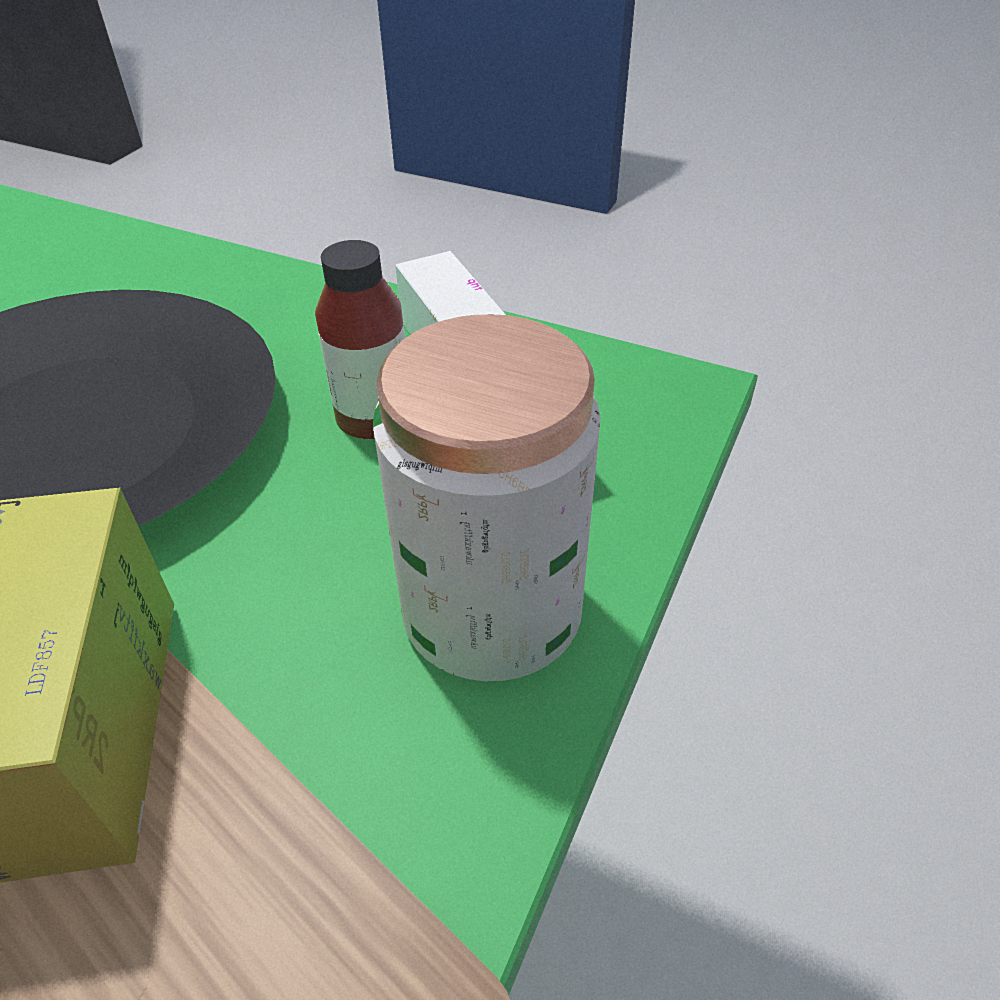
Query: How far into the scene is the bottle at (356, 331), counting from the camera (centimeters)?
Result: The range from the camera to the bottle at (356, 331) is 44.0 cm.
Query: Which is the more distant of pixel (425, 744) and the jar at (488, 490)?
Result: Of pixel (425, 744) and the jar at (488, 490), the camera is farther from pixel (425, 744).
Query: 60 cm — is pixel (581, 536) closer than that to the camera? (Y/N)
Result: Y
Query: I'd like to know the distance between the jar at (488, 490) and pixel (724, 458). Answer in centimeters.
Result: As the crow flies, the jar at (488, 490) to pixel (724, 458) is 23.9 cm.
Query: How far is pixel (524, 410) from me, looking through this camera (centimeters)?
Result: Pixel (524, 410) is at a depth of 28.9 cm.
